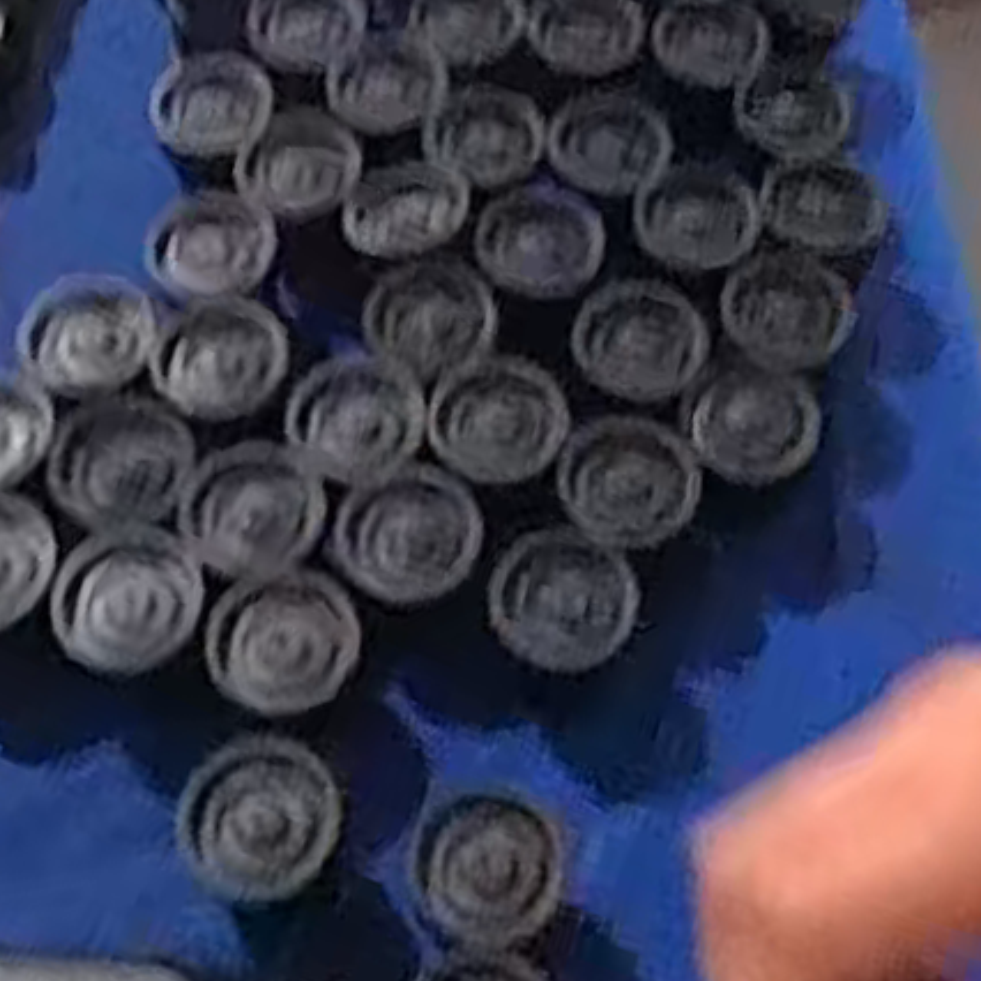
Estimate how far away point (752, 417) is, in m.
0.418
